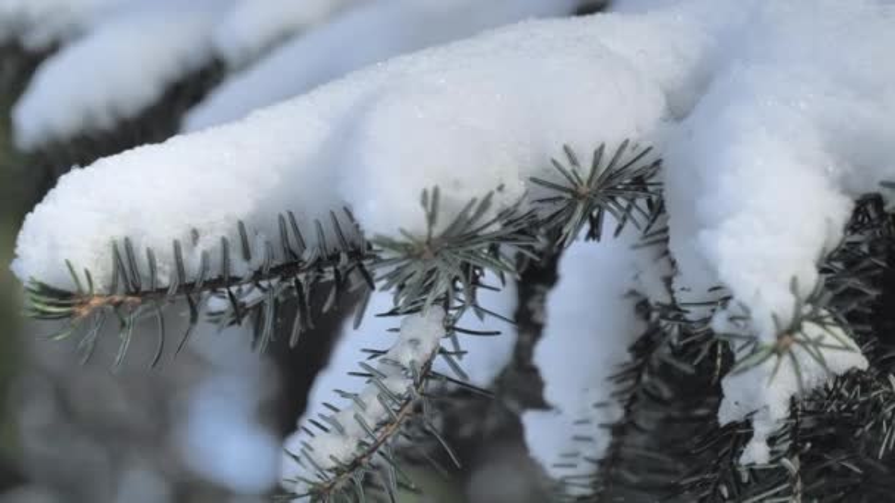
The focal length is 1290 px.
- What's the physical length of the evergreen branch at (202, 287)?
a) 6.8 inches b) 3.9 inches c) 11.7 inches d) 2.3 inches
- b)
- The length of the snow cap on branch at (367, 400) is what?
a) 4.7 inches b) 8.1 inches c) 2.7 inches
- c)
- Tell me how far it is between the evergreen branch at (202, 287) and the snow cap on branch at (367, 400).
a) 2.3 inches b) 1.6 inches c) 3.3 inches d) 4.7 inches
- a)
